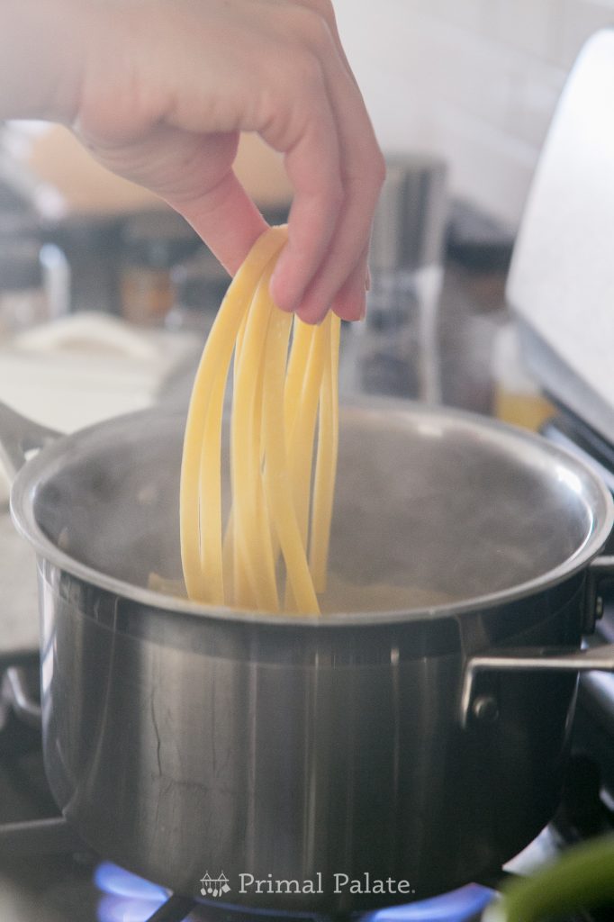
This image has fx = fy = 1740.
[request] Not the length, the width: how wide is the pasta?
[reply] Probably around 6.0 centimeters.
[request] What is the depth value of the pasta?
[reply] The camera is 70.3 centimeters from the pasta.
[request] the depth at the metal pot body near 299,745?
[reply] That's 61.1 centimeters.
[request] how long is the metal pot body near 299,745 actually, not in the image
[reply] It measures roughly 18.5 centimeters.
